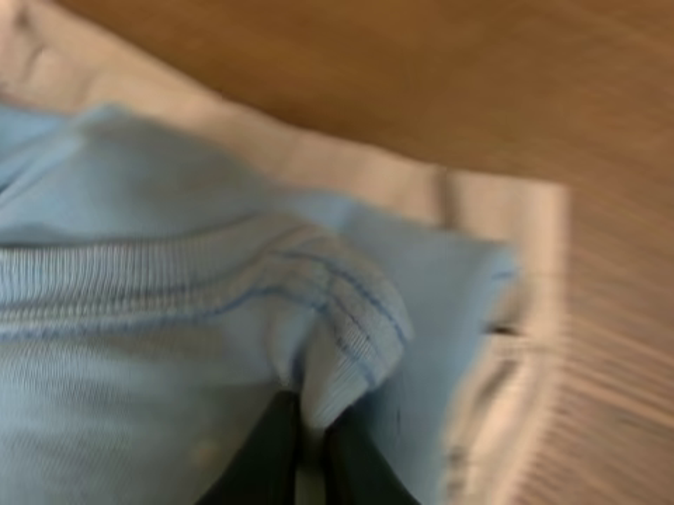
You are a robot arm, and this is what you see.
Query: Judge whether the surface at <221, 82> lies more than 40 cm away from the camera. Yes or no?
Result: no
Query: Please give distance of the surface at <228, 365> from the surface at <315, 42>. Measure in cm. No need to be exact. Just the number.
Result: 14
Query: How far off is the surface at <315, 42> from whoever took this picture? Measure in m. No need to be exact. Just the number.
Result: 0.18
